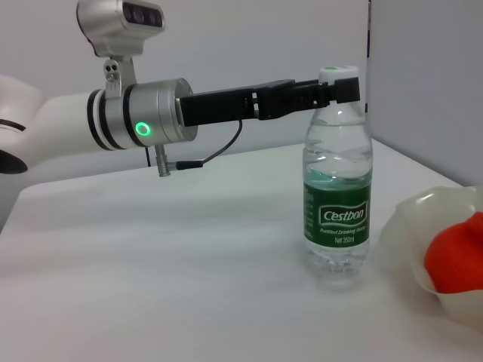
Of the pair the bottle and the fruit plate, the one farther out is the fruit plate.
The bottle is approximately 55 mm in width.
The 3D distance between the bottle located at (337, 151) and the fruit plate located at (421, 216) comes to 144 mm.
